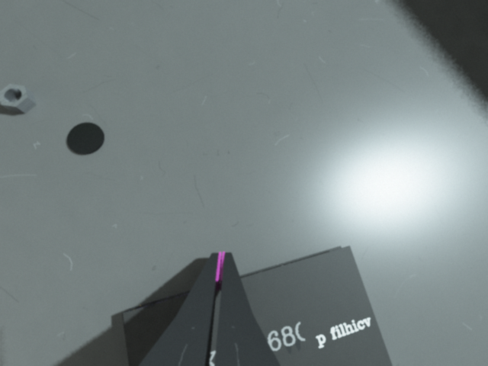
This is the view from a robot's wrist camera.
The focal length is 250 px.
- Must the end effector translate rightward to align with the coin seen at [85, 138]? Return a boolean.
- False
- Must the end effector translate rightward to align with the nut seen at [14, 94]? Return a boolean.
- False
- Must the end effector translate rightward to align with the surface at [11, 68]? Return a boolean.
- False
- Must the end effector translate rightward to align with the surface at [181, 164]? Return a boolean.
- False
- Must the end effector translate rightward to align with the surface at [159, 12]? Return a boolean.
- False
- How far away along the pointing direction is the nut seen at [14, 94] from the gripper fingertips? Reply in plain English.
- Moving straight along its axis, the tool tip reaches the level of the nut seen at [14, 94] after 2 inches.
